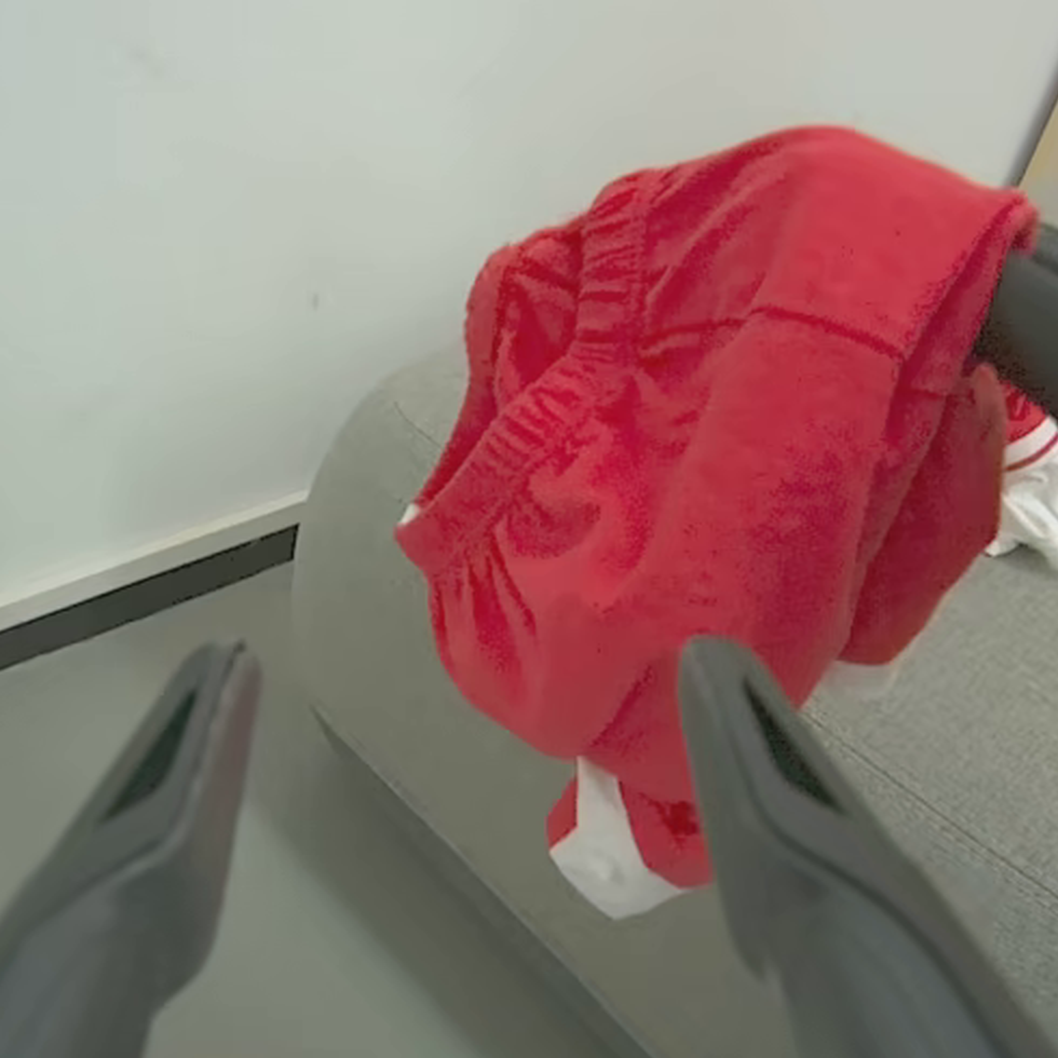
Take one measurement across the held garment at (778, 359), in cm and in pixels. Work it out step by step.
True size: about 15.2 cm
Edge pixels: (480, 710), (940, 169)
Size in pixels = sqrt((940 - 480)^2 + (710 - 169)^2) = 710 px
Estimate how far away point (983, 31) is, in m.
1.309
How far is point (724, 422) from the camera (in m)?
0.204
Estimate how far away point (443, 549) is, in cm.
27.2
